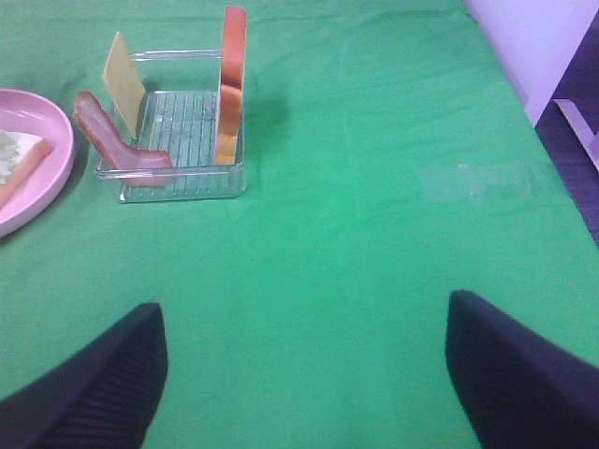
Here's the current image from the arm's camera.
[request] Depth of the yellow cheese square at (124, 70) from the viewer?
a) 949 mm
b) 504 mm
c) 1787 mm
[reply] b)
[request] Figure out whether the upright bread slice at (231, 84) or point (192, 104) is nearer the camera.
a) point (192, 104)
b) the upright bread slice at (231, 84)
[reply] b)
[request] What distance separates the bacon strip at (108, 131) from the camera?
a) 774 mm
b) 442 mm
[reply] b)
